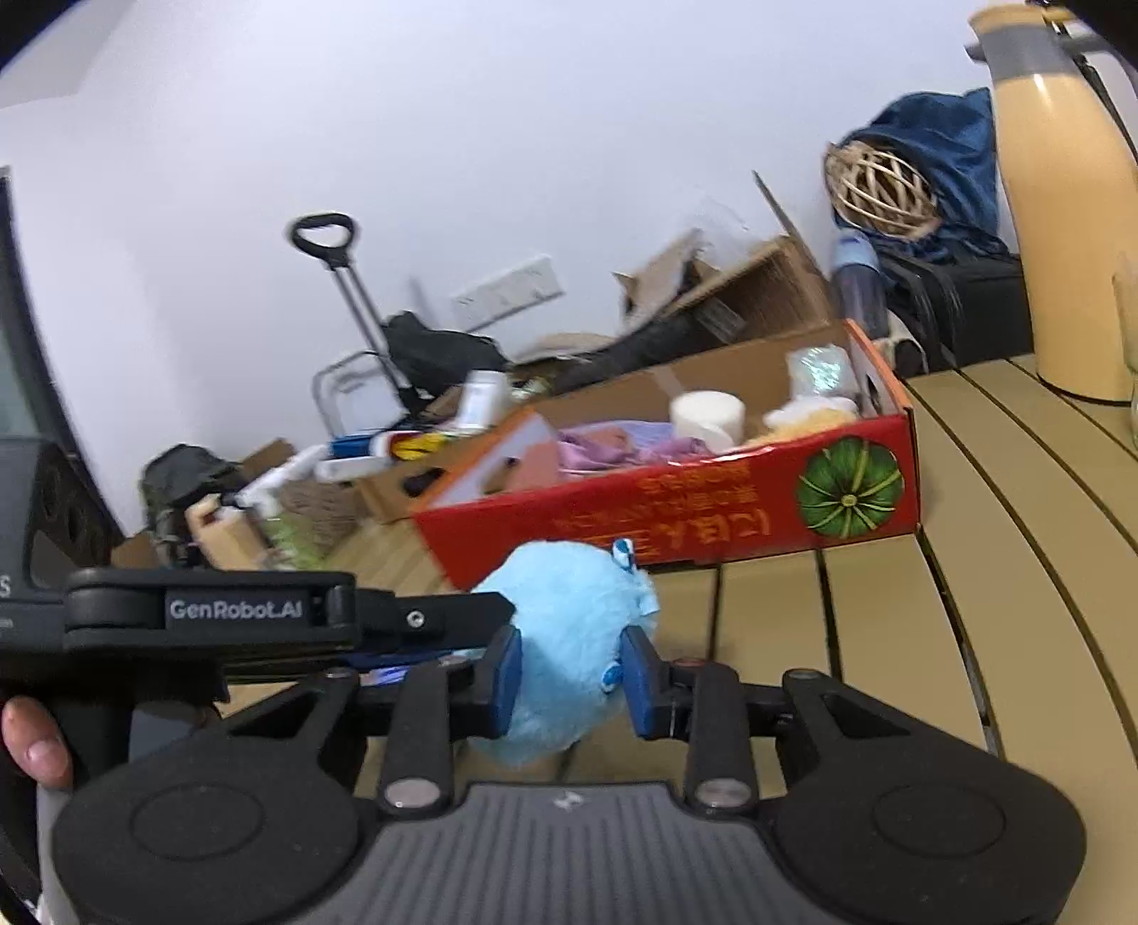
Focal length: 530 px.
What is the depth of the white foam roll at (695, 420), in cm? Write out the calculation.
Real size ≈ 6.0 cm
Edge pixels: (670, 418), (743, 424)
Size in pixels = √((743 - 670)² + (424 - 418)²) = 73 px
Depth = focal length × real size / size in pixels = 530 × 6.0 / 73 = 43.6 cm
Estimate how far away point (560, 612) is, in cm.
14.7
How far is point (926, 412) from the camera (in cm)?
33.7
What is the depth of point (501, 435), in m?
0.48
